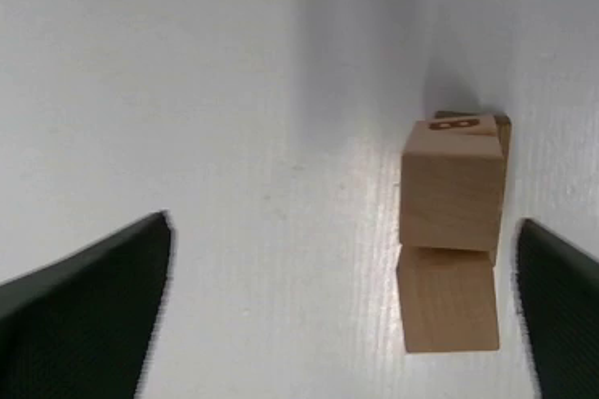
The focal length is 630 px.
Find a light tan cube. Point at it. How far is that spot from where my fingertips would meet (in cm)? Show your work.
Where the fingertips would meet: pixel (339, 228), depth ≈ 14.9 cm
Light tan cube: pixel (448, 287), depth ≈ 19.2 cm
Ahead = object depth - fingertip depth = 19.2 - 14.9 = 4.3 cm
Right of the fingertips ≈ 3.1 cm
Down from the fingertips ≈ 2.3 cm
Total distance = sqrt(ahead^2 + right^2 + down^2) = sqrt(4.3^2 + 3.1^2 + 2.3^2) = 5.8 cm
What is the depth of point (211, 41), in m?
0.26
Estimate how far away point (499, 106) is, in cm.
25.0
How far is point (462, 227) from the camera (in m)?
0.19
